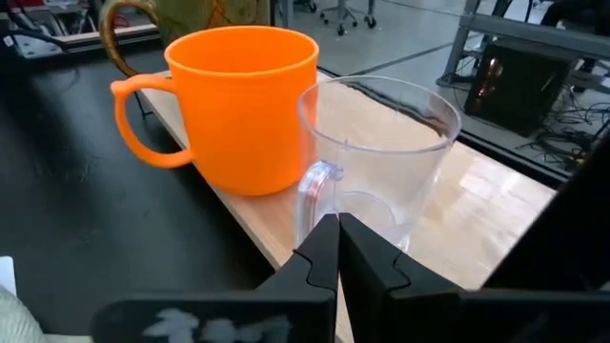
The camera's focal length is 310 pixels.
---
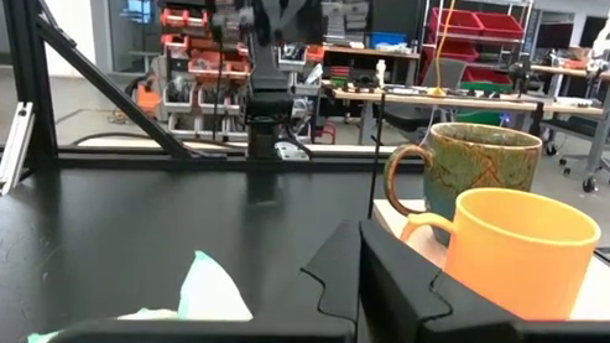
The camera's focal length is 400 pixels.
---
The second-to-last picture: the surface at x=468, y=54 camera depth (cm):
240.6
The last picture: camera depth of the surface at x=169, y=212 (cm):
53.4
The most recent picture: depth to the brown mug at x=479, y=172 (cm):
34.4
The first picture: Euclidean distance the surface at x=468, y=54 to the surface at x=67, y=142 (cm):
273.3
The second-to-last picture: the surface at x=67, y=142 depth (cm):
33.4
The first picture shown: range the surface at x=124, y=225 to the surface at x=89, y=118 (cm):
20.2
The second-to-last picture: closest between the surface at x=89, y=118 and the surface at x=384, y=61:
surface at x=89, y=118
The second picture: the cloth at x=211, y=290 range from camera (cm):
32.5
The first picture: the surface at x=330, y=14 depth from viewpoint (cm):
375.8
